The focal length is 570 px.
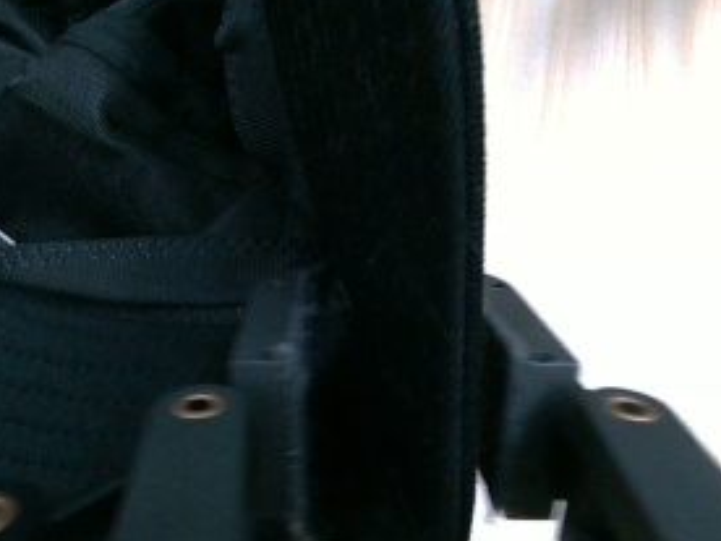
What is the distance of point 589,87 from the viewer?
0.198 m

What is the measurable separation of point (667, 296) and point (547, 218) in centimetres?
3.9

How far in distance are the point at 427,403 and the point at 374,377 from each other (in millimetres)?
16

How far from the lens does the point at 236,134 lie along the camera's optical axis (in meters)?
0.164

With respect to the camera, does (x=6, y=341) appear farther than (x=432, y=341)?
Yes

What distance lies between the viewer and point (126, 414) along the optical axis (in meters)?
0.133

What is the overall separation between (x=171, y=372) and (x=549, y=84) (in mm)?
155

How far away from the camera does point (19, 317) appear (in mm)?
151

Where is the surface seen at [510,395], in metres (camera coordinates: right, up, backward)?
(0.020, -0.017, -0.076)

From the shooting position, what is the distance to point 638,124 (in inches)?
7.52

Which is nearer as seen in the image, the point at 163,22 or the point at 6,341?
the point at 6,341

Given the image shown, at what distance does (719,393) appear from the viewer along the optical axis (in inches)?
5.98

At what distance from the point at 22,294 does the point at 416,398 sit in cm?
12.7

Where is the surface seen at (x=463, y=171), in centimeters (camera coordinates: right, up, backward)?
(1.2, 1.1, -6.7)

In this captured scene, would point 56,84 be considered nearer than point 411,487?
No

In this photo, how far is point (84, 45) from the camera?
0.533ft

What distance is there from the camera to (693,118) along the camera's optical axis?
19.3cm

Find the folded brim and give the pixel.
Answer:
(390, 228)
